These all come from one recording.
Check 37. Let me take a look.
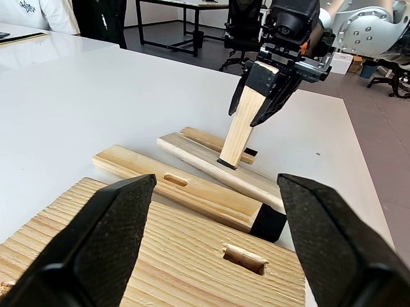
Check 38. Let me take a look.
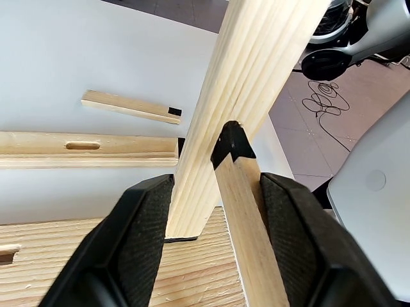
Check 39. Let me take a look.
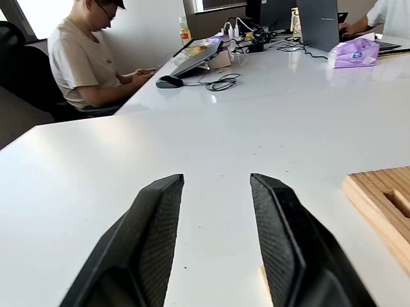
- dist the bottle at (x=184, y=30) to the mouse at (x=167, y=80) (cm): 60
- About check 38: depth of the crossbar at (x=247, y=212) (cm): 9
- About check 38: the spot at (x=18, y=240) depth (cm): 14
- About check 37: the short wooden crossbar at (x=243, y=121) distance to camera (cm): 23
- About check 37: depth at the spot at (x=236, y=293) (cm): 15
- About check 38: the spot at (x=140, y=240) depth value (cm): 6
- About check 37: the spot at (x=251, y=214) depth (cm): 21
